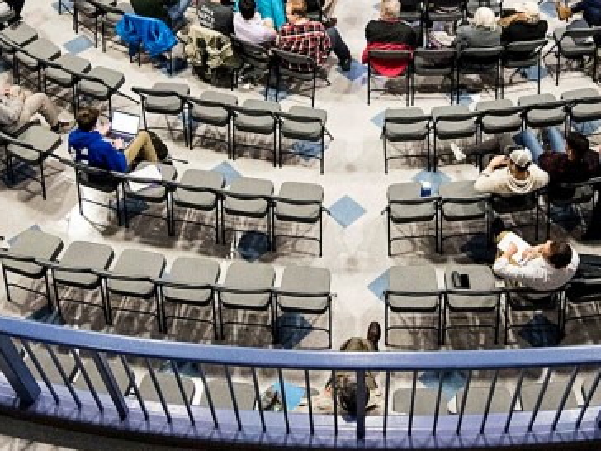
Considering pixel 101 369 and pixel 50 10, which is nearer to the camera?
pixel 101 369

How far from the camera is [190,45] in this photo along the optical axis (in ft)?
26.6

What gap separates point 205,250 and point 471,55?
3162 millimetres

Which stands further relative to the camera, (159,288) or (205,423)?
(159,288)

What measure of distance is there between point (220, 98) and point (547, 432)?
4.32 m

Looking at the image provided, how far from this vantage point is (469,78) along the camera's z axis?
832 centimetres

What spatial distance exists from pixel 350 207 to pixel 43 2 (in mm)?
5019

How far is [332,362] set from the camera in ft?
14.1

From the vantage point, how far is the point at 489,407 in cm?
463

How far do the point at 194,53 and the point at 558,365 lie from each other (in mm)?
5223

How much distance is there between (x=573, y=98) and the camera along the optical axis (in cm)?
714

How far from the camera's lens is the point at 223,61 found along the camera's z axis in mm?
8020

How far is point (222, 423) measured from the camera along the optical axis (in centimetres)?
493

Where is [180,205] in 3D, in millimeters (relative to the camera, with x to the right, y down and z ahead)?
(-1000, -203, 6998)

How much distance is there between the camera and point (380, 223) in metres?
7.04

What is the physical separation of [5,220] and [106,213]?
0.85 metres

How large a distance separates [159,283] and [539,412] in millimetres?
2675

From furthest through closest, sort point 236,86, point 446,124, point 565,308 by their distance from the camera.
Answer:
point 236,86 → point 446,124 → point 565,308

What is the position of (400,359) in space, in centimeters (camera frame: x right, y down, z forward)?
(54, 69, 430)

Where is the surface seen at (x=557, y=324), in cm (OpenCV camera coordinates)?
(199, 75, 606)

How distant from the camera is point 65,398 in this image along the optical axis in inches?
202

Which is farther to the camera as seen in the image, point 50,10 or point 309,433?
point 50,10

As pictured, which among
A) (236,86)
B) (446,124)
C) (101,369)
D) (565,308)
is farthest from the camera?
(236,86)
